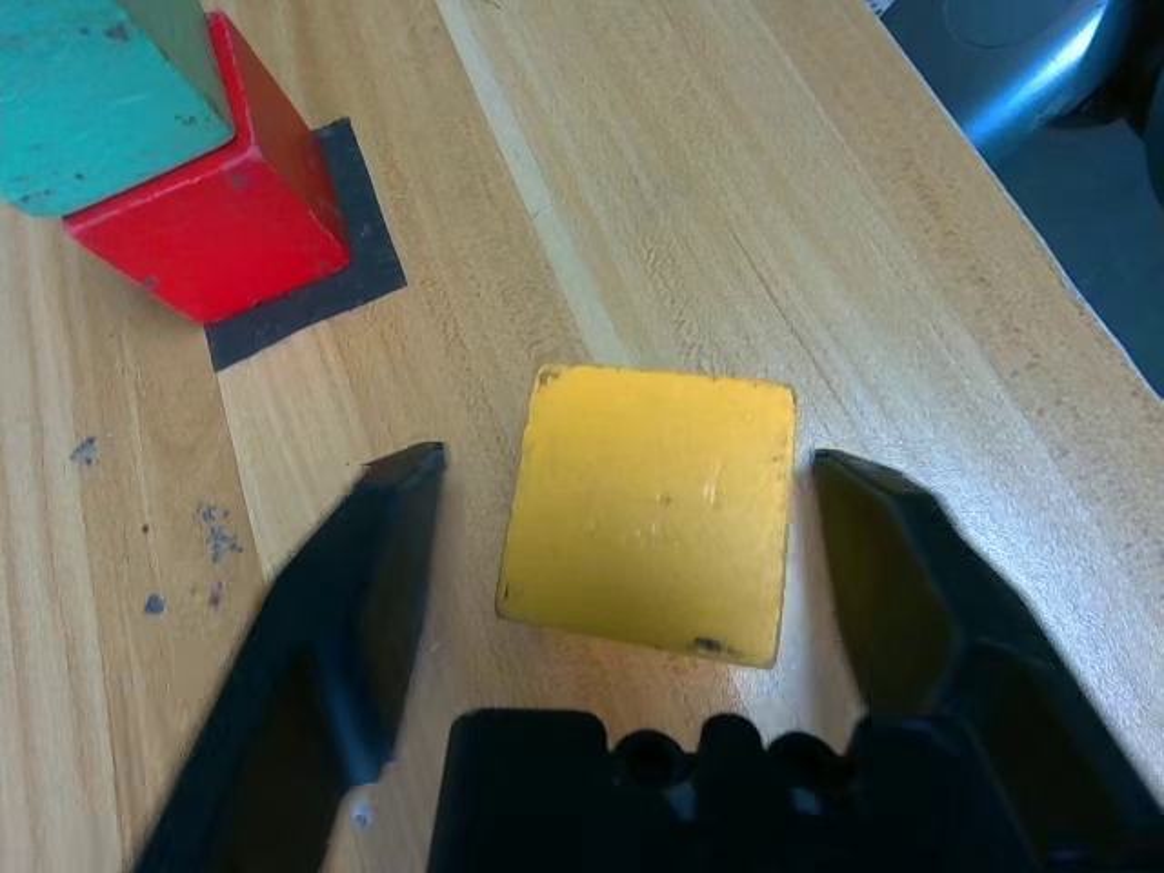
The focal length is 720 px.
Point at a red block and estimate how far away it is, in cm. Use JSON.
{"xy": [240, 226], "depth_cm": 14.4}
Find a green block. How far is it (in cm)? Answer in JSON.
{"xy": [111, 86], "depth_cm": 11.3}
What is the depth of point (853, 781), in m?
0.061
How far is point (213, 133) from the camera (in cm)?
12.6
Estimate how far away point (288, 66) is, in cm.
19.1
